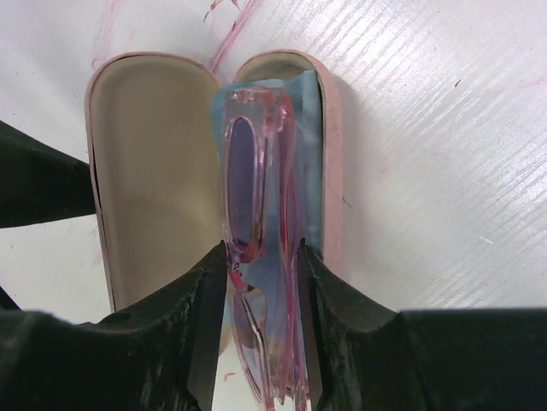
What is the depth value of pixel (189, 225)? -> About 0.163 m.
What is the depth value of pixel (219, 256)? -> About 0.128 m.
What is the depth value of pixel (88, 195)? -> About 0.153 m.
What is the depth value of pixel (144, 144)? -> About 0.140 m.
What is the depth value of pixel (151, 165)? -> About 0.144 m.
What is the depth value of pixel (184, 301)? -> About 0.085 m.
